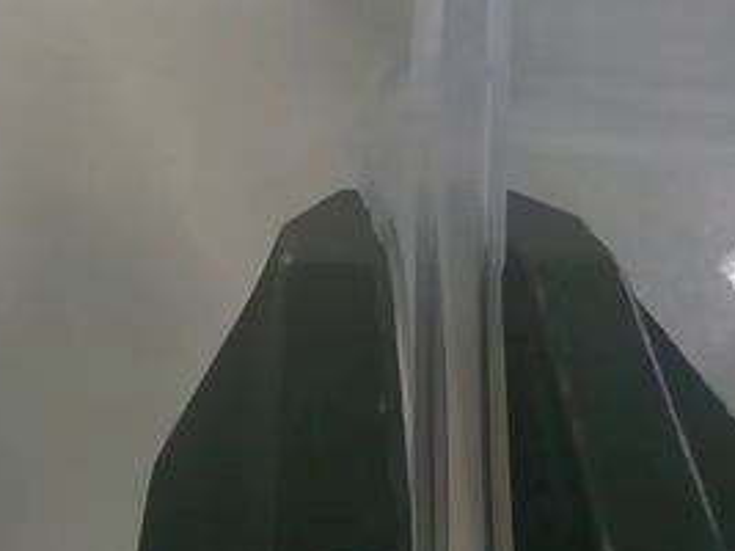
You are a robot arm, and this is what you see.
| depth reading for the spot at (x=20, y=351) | 0.120 meters |
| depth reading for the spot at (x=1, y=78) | 0.128 meters |
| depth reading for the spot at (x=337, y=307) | 0.073 meters |
